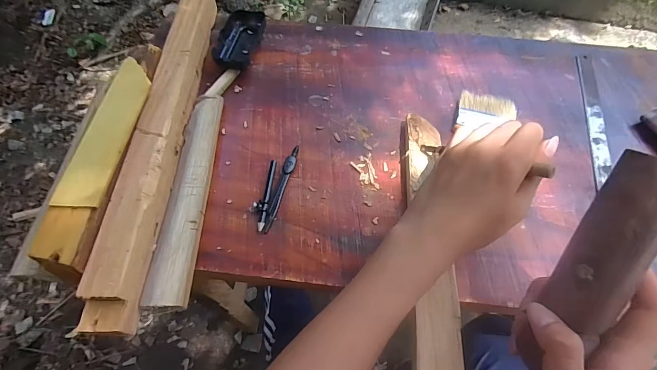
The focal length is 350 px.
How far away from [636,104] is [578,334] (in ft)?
1.265

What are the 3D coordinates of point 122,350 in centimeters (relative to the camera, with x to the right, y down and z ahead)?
(-66.8, 53.7, 112.7)

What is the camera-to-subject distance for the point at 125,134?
35.2cm

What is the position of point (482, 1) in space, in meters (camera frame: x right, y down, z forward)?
(1.036, -1.234, 2.340)

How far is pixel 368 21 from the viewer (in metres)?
1.980

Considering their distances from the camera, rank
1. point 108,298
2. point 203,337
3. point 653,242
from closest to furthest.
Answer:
point 653,242 < point 108,298 < point 203,337

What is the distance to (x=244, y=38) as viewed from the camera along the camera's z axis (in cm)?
52.2

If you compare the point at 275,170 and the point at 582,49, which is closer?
the point at 275,170

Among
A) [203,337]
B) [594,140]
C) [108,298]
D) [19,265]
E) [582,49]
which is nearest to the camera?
[108,298]

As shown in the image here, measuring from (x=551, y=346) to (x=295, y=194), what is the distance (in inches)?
10.05

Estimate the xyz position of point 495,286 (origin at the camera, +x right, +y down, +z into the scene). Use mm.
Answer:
(158, 96, 328)

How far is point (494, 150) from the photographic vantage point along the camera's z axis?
0.275 metres

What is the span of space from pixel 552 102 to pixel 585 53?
0.423 ft

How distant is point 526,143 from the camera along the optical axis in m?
0.277

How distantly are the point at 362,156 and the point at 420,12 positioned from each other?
1.943m

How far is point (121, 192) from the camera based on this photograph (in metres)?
0.329

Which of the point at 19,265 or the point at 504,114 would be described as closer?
the point at 19,265

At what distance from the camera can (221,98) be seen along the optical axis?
441 millimetres

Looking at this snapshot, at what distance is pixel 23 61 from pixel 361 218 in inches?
105.30

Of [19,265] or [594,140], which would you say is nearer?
[19,265]

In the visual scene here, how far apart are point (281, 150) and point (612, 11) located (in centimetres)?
270.2

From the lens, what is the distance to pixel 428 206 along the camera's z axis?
0.961 feet

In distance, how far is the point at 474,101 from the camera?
1.430ft
